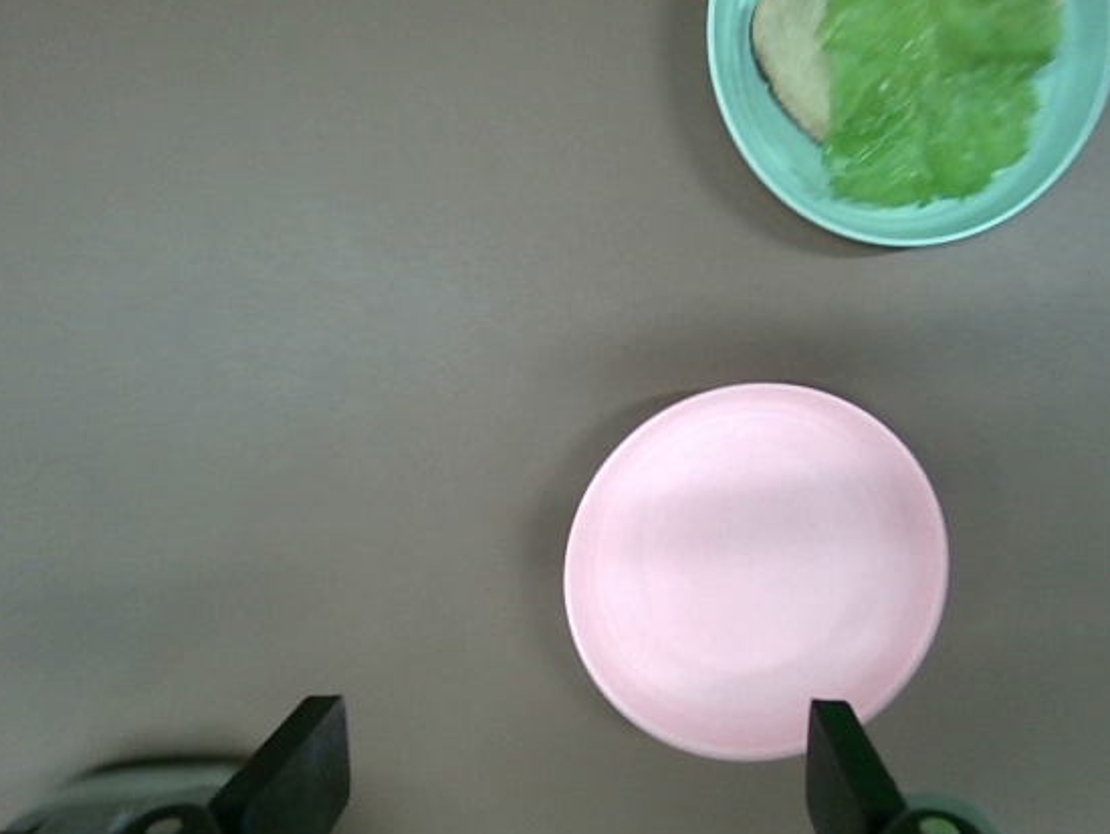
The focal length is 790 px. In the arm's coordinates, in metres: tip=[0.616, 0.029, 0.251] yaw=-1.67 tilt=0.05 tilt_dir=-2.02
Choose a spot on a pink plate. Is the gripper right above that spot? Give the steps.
Pink plate: at (755, 554)
Where the gripper would land: (584, 527)
Error right in the image: about 0.092 m
Error up in the image: about -0.022 m
Image right, in the arm's axes = (cos(yaw), sin(yaw)) = (cos(-1.67), sin(-1.67)) = (-0.099, -0.995)
Image up, in the arm's axes = (-sin(yaw), cos(yaw)) = (0.995, -0.099)
Move = error right * image right + error up * image up = 0.092 * (-0.099, -0.995) + (-0.022) * (0.995, -0.099) = (-0.031, -0.089) m
Goal = tip + move = (0.616, 0.029) + (-0.031, -0.089) = (0.585, -0.060) m
Distance to move = sqrt((-0.031)^2 + (-0.089)^2) = 0.094 m
Lined up (within 0.02 m)? 0.094 >= 0.02, so no
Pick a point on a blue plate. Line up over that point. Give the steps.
Blue plate: at (1074, 83)
Where the gripper would land: (584, 527)
Error right in the image: about 0.247 m
Error up in the image: about 0.216 m
Image right, in the arm's axes = (cos(yaw), sin(yaw)) = (cos(-1.67), sin(-1.67)) = (-0.099, -0.995)
Image up, in the arm's axes = (-sin(yaw), cos(yaw)) = (0.995, -0.099)
Move = error right * image right + error up * image up = 0.247 * (-0.099, -0.995) + 0.216 * (0.995, -0.099) = (0.190, -0.267) m
Goal = tip + move = (0.616, 0.029) + (0.190, -0.267) = (0.806, -0.238) m
Distance to move = sqrt(0.190^2 + (-0.267)^2) = 0.328 m
Lined up to begin with (within 0.02 m)? 0.328 >= 0.02, so no
